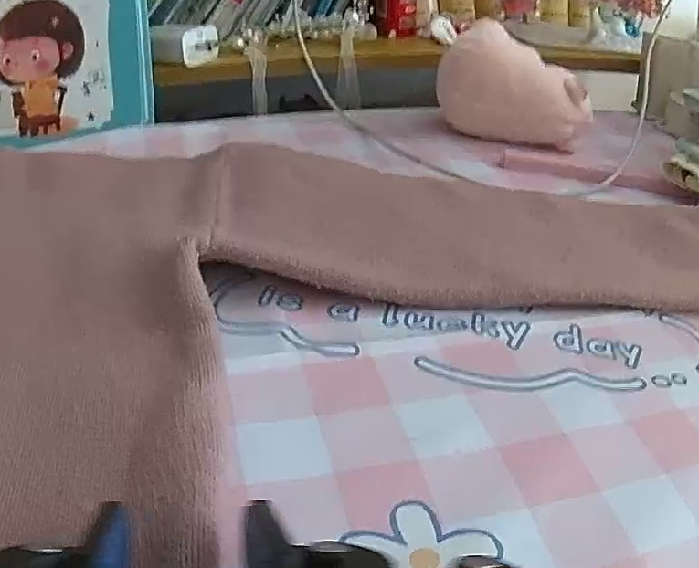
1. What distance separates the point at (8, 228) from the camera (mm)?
Approx. 322 mm.
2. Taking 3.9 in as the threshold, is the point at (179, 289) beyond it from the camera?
Yep.
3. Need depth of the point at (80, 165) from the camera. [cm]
Approx. 38.7 cm.
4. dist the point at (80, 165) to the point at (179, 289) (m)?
Approx. 0.187 m.
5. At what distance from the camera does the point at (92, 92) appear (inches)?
Approx. 17.8 in.
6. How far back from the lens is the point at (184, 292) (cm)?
Approx. 24.4 cm.
